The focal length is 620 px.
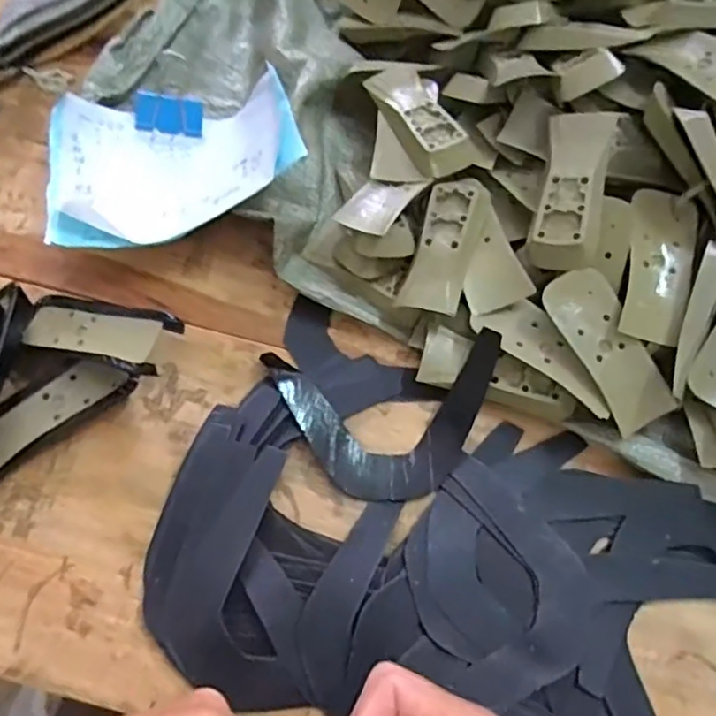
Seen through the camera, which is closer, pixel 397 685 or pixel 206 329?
pixel 397 685

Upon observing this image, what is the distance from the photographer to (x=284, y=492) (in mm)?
399

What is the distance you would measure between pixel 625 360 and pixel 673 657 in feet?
0.591

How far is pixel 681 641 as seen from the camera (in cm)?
37.6

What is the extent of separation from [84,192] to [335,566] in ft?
1.030

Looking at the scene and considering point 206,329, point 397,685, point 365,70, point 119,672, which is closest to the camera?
point 397,685

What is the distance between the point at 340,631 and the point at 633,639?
0.581 feet

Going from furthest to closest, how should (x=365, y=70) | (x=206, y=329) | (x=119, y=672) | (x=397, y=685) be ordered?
(x=365, y=70) > (x=206, y=329) > (x=119, y=672) > (x=397, y=685)

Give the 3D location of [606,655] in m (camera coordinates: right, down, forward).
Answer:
(0.145, 0.173, 0.363)

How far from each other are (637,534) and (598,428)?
69 mm

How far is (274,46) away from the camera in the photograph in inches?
19.83

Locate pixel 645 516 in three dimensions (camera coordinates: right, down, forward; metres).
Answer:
(0.183, 0.101, 0.396)

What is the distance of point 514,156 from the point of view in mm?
466

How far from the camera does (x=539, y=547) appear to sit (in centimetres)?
38.6

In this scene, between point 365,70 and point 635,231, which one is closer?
point 635,231

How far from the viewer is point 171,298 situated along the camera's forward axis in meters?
0.448

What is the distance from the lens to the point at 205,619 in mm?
349

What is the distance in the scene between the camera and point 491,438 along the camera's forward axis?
41.8 centimetres

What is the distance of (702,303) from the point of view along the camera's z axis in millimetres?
388

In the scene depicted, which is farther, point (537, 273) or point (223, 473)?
point (537, 273)

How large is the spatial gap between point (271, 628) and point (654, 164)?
404 mm

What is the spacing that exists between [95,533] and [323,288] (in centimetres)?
21.5

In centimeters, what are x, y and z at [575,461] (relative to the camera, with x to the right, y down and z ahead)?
(14.5, 6.9, 41.6)
